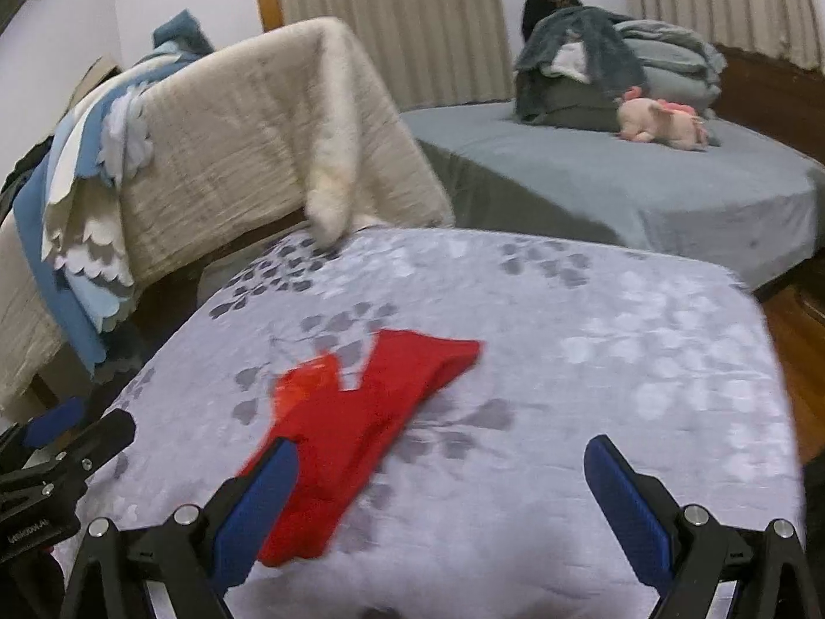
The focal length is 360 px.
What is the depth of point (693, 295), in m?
0.248
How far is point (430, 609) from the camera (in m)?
0.129
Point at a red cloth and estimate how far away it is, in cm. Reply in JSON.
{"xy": [340, 430], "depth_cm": 16.6}
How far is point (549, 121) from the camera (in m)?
1.169
